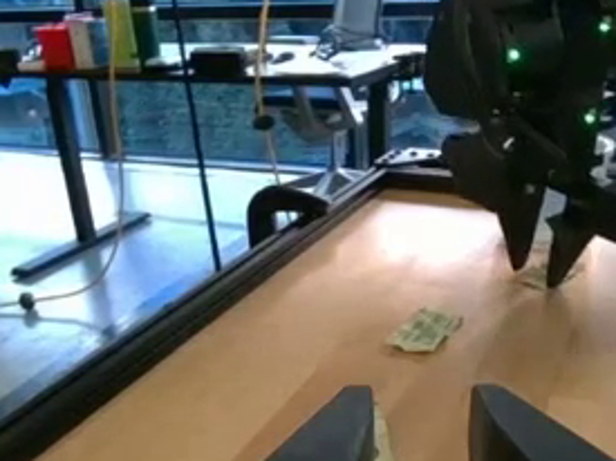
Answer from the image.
Quick one: depth of pixel 332,119?

About 206.0 cm

How far into the scene is pixel 240,345, counting from the camera?

About 48.8 cm

what is distance of pixel 534,345 to the camera

About 46.3 cm

